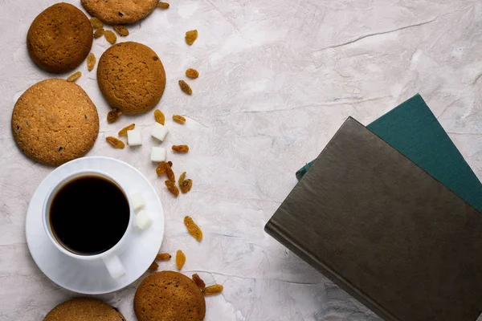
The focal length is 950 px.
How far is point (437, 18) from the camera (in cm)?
107.2
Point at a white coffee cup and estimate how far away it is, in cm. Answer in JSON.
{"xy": [103, 256], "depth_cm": 91.7}
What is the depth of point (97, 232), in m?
0.939
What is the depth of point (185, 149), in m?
1.032
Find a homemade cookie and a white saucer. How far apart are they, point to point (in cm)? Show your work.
Homemade cookie: at (55, 122), depth ≈ 100.5 cm
White saucer: at (95, 269), depth ≈ 97.4 cm
Difference across the image ≈ 16.0 cm
Depth difference = 100.5 - 97.4 = 3.1 cm
Total distance = √(difference across the image² + depth difference²) = √(16.0² + 3.1²) = 16.3 cm
